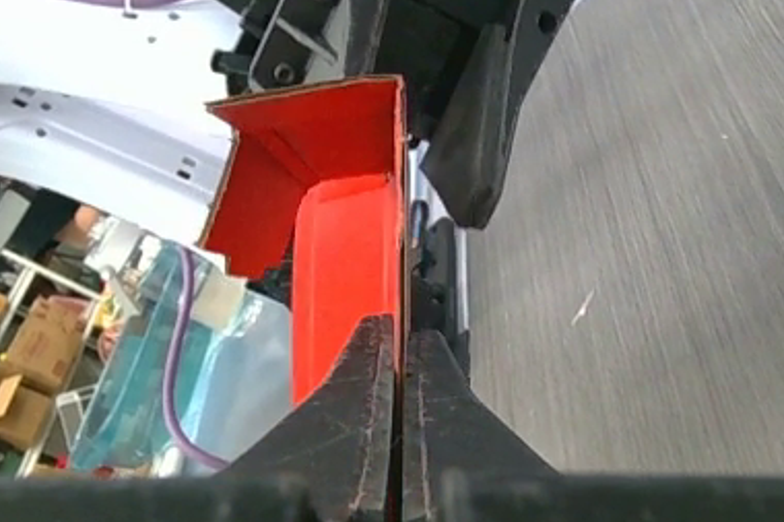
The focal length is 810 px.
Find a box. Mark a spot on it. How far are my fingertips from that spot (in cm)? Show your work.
Where the fingertips would meet: pixel (400, 334), depth ≈ 14.9 cm
Box: pixel (21, 413), depth ≈ 379.3 cm
Ahead = object depth - fingertip depth = 379.3 - 14.9 = 364.4 cm
Right of the fingertips ≈ -185.9 cm
Down from the fingertips ≈ 81.9 cm
Straight-line distance = sqrt(ahead^2 + right^2 + down^2) = sqrt(364.4^2 + (-185.9)^2 + 81.9^2) = 417.2 cm
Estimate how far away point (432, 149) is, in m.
0.275
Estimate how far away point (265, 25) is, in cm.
36.8
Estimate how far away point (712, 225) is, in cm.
42.4
